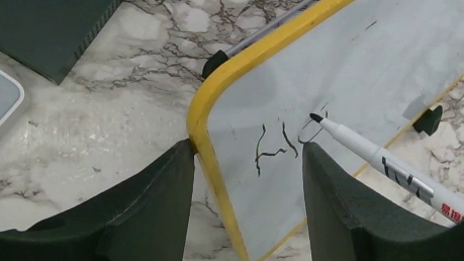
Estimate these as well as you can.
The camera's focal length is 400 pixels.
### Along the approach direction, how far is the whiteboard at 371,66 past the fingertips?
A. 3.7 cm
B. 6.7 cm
B

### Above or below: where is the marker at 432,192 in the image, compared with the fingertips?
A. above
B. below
B

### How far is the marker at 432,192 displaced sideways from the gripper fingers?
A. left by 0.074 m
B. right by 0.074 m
B

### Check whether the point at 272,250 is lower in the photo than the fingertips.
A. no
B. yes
B

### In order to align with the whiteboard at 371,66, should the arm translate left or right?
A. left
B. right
B

